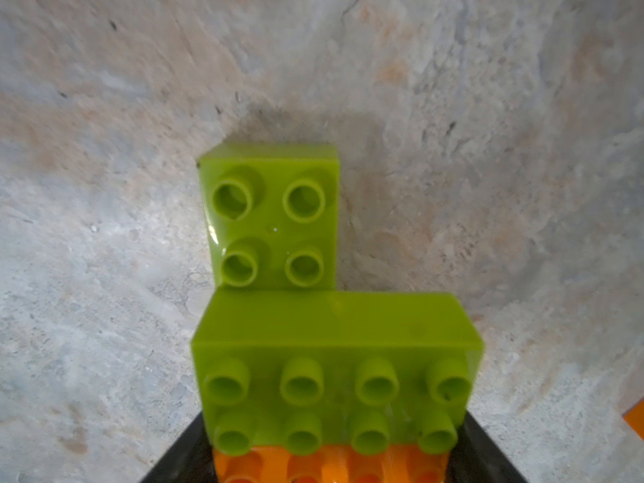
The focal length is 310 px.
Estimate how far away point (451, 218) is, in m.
0.089
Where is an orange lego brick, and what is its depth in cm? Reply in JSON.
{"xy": [400, 472], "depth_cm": 7.7}
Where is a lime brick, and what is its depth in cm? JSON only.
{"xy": [270, 188], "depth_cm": 6.7}
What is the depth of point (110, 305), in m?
0.097
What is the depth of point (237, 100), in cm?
7.5
